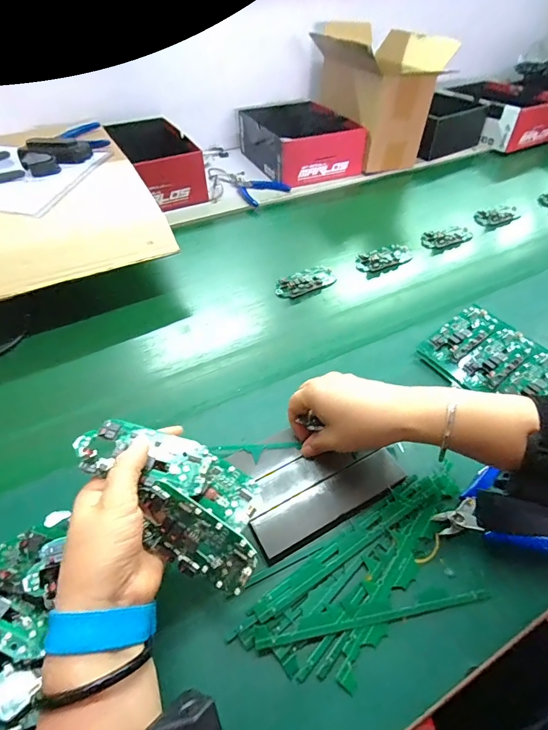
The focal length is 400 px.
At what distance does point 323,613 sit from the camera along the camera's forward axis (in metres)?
0.308

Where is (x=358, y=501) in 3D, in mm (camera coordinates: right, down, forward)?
(77, 123, 363)

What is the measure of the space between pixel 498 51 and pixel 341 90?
74.5cm

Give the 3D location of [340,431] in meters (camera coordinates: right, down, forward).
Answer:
(0.054, 0.054, 0.326)

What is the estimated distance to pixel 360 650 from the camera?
0.966 feet

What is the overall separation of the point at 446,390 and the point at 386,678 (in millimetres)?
212

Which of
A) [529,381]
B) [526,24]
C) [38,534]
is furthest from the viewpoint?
[526,24]

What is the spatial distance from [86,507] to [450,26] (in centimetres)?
177.2

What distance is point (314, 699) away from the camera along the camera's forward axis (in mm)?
278

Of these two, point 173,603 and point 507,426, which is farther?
point 173,603

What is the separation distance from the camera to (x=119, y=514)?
253 millimetres

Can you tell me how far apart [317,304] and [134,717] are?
465 mm

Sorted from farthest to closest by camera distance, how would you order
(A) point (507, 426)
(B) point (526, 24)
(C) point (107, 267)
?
1. (B) point (526, 24)
2. (C) point (107, 267)
3. (A) point (507, 426)

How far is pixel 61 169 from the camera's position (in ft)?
2.026

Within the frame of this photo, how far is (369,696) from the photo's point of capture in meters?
0.280

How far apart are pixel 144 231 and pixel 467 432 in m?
0.470

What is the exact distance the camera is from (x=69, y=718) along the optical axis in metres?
0.213

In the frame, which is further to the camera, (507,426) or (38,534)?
(38,534)

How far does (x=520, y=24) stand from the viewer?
1.114 m

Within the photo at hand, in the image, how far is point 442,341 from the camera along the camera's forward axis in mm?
484

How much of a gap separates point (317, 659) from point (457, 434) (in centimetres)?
19.2

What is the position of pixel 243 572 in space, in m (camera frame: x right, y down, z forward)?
(-0.020, 0.136, 0.264)
